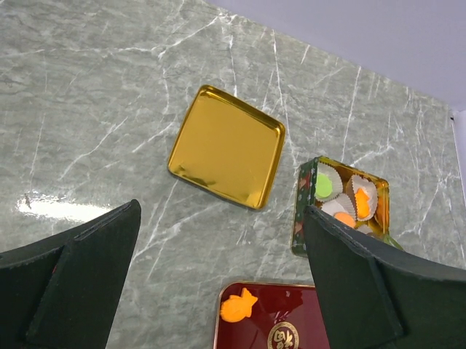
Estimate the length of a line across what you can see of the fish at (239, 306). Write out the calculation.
True size ≈ 5.5 cm
Opposite edges: (224, 320), (252, 295)
Size in the image = √((252 - 224)² + (320 - 295)²) = 38 px
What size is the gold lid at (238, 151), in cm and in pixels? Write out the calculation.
True size ≈ 18.0 cm
Opposite edges: (182, 125), (276, 169)
Size in the image = √((276 - 182)² + (169 - 125)²) = 104 px
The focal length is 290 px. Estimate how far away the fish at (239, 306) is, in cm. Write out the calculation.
Depth = focal length · true size / size in the image = 290 · 5.5 / 38 = 42.0 cm
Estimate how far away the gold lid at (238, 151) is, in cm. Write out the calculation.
Depth = focal length · true size / size in the image = 290 · 18.0 / 104 = 50.2 cm
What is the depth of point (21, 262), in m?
0.071
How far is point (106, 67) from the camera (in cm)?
44.3
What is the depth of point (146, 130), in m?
0.442
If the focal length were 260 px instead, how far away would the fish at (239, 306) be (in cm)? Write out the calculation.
Depth = focal length · true size / size in the image = 260 · 5.5 / 38 = 37.6 cm
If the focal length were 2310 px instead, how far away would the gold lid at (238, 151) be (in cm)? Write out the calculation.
Depth = focal length · true size / size in the image = 2310 · 18.0 / 104 = 399.8 cm
